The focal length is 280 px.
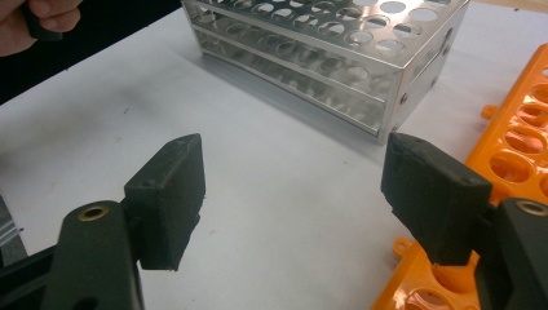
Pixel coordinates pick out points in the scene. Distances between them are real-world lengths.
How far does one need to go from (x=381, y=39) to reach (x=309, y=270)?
0.520ft

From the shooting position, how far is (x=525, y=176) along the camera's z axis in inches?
5.60

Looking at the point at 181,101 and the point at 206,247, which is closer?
the point at 206,247

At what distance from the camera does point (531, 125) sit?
15.9 centimetres

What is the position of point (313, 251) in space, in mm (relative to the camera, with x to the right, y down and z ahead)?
(26, 63, 183)

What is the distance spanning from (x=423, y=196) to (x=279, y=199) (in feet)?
0.447

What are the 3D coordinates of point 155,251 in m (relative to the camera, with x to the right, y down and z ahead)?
(-0.030, 0.025, 0.072)

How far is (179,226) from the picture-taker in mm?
77

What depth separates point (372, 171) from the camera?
213 mm

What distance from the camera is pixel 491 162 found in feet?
0.492

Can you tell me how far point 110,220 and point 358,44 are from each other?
0.593 ft

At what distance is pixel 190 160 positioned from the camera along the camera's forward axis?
8.8 centimetres

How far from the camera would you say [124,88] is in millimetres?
324

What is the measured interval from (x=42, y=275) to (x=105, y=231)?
0.058ft

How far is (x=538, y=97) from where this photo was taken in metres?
0.173

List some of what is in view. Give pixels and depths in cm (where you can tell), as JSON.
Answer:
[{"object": "orange rack", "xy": [517, 129], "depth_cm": 15.9}, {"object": "metal rack", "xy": [335, 58]}]

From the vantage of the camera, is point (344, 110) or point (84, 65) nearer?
point (344, 110)

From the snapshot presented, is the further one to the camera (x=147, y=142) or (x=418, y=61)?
(x=147, y=142)
